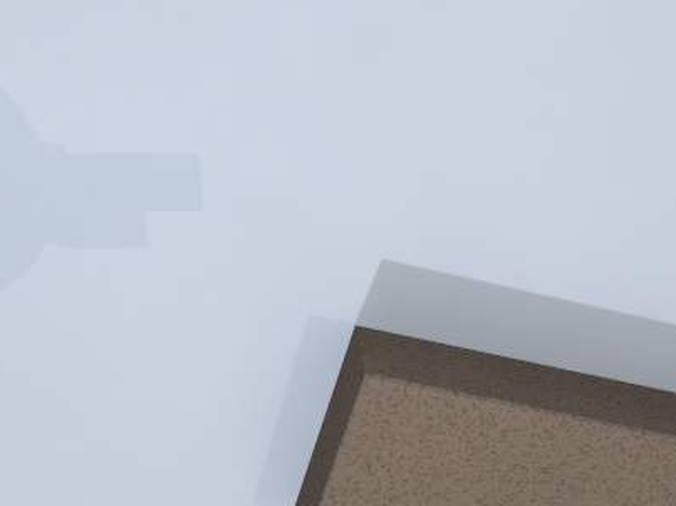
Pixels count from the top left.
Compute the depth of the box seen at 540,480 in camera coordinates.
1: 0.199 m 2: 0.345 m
1
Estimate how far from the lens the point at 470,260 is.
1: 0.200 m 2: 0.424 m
1
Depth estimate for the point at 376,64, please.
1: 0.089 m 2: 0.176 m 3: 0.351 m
2
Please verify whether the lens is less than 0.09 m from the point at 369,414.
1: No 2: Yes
1
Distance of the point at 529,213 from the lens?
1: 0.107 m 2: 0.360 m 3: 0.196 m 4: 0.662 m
3
